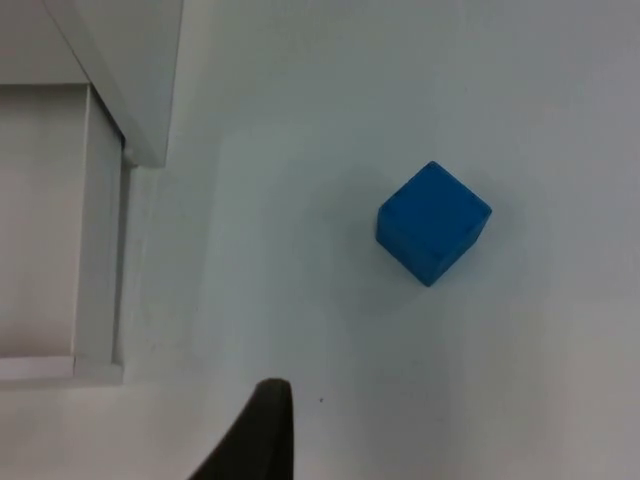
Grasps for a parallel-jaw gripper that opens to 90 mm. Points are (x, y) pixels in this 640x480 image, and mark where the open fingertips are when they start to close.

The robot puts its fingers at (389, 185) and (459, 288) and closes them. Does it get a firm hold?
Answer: Yes

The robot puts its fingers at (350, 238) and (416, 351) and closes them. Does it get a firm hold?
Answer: No

